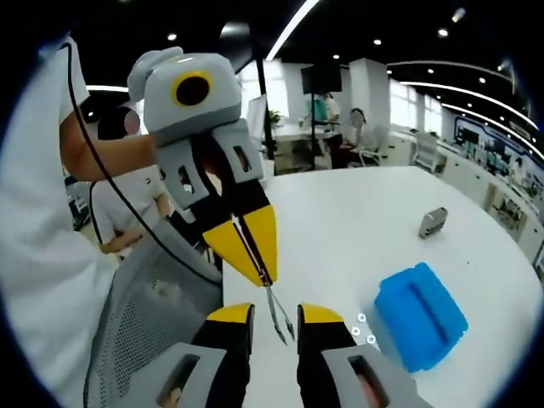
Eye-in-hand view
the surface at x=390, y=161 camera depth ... 2.78 m
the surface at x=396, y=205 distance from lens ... 0.50 m
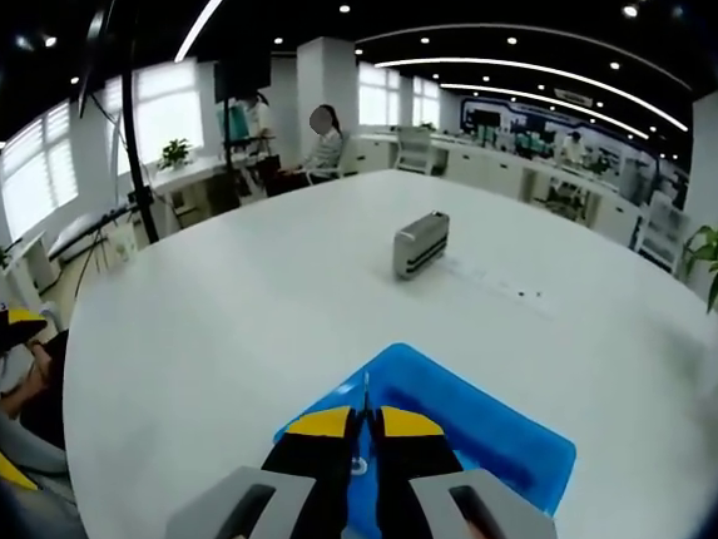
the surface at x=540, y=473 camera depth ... 0.12 m
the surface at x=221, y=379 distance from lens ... 0.22 m
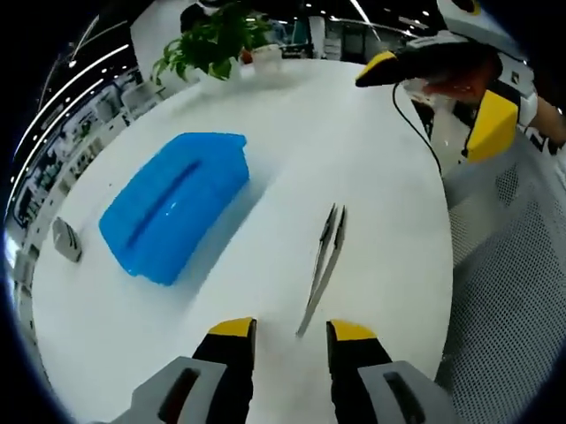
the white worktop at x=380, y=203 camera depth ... 0.18 m
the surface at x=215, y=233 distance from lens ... 0.17 m
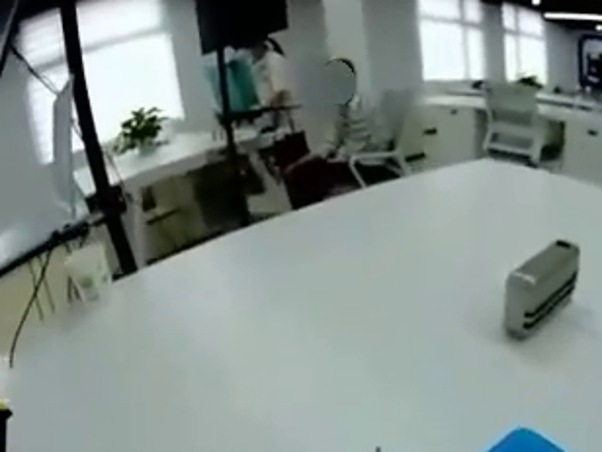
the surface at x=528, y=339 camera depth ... 0.35 m
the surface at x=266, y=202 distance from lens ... 2.44 m
